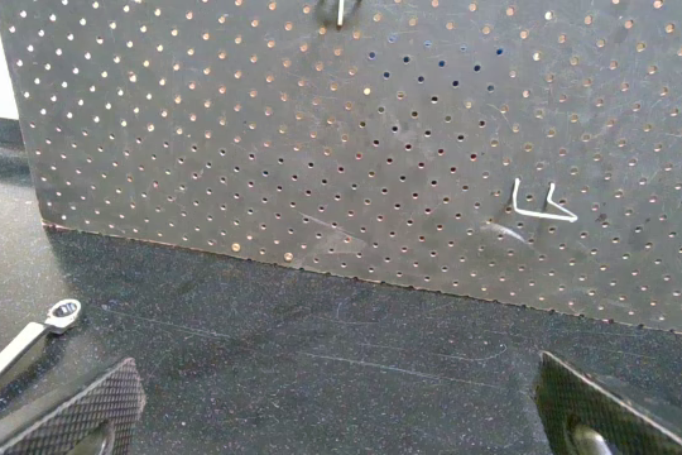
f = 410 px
> If I poke the hook at <571, 216> on its right side, will it slide toward the centre of the photo?
yes
> Seen from in front of a backlit sign showing this photo, does the hook at <571, 216> appear to the right or left of the wrench at <63, 314>?
right
